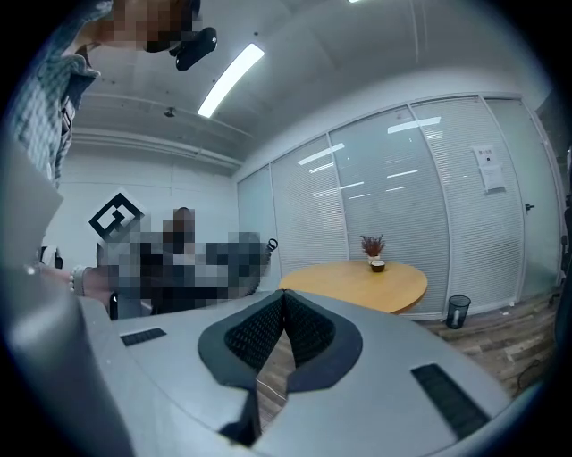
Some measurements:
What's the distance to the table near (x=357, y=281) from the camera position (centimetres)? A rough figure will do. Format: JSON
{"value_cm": 73}
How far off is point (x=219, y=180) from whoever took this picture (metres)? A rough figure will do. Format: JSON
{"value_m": 2.55}
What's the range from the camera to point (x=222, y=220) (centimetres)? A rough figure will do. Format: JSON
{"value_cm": 249}
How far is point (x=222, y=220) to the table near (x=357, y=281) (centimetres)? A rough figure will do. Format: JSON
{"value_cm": 249}
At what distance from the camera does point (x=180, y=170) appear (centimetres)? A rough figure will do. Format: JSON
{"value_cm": 203}
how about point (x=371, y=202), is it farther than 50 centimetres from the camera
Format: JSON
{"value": true}
